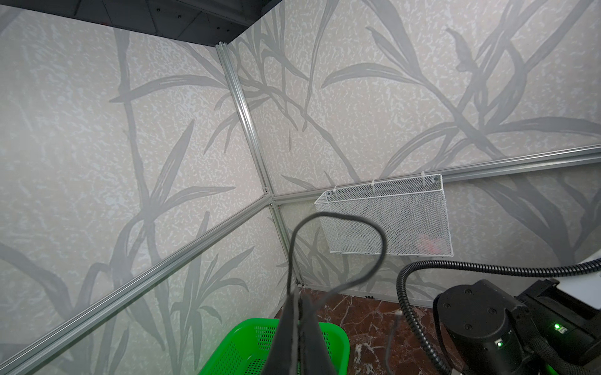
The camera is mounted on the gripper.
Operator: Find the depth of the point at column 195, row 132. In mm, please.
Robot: Approx. 667 mm
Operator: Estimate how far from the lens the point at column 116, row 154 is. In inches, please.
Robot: Approx. 19.5 in
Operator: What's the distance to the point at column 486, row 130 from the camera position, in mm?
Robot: Approx. 501 mm
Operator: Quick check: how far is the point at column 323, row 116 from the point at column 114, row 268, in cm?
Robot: Approx. 66.3 cm
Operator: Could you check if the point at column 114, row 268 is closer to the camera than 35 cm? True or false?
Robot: False
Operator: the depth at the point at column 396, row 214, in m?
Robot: Approx. 0.561 m
